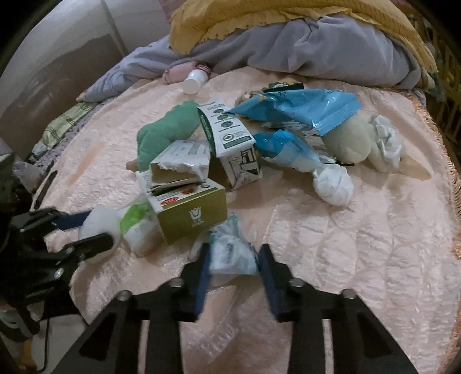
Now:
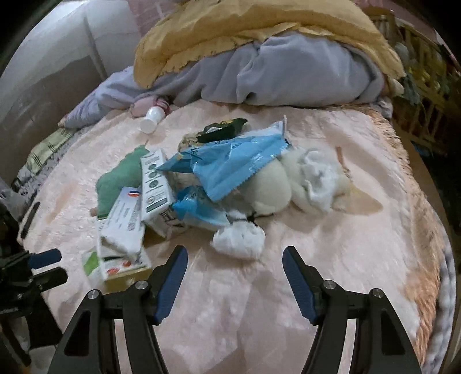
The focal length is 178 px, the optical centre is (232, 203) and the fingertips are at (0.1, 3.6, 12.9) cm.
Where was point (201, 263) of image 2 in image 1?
[284, 210]
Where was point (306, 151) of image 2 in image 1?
[372, 116]
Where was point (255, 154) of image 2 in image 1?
[344, 104]
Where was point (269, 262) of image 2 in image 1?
[357, 209]
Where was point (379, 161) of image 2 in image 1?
[424, 138]
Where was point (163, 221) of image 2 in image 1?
[239, 164]
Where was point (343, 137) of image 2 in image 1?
[393, 113]
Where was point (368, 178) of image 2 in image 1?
[417, 150]
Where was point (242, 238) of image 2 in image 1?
[340, 179]
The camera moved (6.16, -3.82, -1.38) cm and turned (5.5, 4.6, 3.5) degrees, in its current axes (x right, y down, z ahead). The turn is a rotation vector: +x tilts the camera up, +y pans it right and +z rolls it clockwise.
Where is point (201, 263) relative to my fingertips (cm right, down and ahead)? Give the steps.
In image 1: (284, 210)
Lens distortion: small
Without the rotation = (284, 210) rotated by (-5.5, -4.6, -3.5) degrees = (270, 224)
Parallax in x = 270 - 201 = 69 px
Pixels from centre = 270 - 232 = 38 px
Depth = (focal length × move right - pixels from centre × move ahead) / parallax = (178 × 6.16 - 38 × (-1.38)) / 69 = (1096.48 - (-52.44)) / 69 = 1148.92 / 69 = 16.7 cm
Right of the camera ≈ -3.0 cm
Down from the camera ≈ 5.9 cm
Offset = (right, down, depth) - fingertips = (-3.0, 5.9, 16.7) - (0.1, 3.6, 12.9) = (-3.1, 2.3, 3.8) cm
Is that point where the fingertips would close? no
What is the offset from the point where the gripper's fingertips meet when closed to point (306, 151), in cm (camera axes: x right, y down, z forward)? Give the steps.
In image 1: (372, 116)
Lens distortion: too large to triangulate
Depth by eye ≈ 16.4 cm
Right of the camera ≈ 7.6 cm
Down from the camera ≈ -5.3 cm
Offset = (right, down, depth) - fingertips = (7.6, -5.3, 16.4) - (0.1, 3.6, 12.9) = (7.5, -8.9, 3.5) cm
Is that point where the fingertips would close? no
